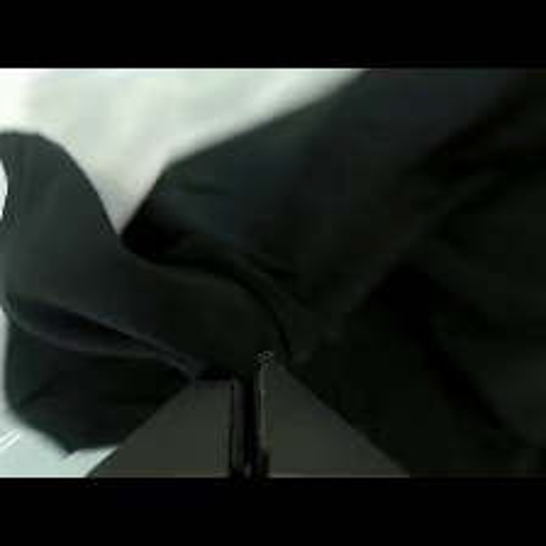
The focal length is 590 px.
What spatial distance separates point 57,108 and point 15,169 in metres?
0.040

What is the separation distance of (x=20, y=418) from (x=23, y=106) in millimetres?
171

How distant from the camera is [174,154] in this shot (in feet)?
1.097

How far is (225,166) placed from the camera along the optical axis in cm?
33.9

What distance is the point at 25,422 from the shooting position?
0.327m

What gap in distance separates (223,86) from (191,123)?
28mm

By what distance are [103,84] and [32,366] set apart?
0.531 ft

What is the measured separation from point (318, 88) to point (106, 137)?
0.419 feet

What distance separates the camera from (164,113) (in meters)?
0.330

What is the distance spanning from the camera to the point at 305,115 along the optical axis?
0.345m

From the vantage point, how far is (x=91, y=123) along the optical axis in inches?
12.64

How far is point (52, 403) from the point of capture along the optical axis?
33.0 cm

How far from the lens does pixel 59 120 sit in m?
0.317

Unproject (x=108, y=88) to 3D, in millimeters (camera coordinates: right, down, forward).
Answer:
(-80, -106, 321)

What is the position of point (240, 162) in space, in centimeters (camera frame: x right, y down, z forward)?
(-0.8, -7.0, 34.0)

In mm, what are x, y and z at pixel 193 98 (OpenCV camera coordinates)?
(-34, -105, 333)

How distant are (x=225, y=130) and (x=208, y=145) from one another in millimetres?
13

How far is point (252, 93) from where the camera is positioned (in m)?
0.340
